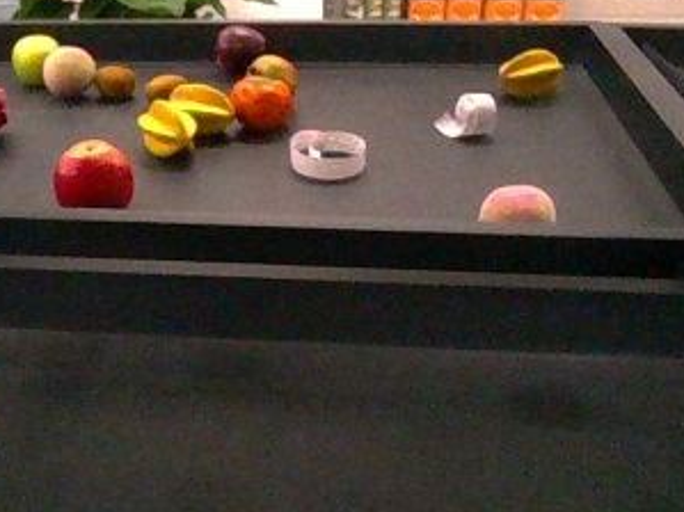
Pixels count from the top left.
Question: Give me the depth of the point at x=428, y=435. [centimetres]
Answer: 74.4 cm or so.

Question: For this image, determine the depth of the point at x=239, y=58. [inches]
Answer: Roughly 58.2 in.

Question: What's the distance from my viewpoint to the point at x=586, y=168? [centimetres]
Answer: Roughly 119.2 cm.

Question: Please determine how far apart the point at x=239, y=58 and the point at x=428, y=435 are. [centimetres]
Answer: It's about 90.2 cm.

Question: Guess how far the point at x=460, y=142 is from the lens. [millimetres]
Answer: 1248 mm.

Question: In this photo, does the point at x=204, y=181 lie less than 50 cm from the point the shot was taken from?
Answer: no

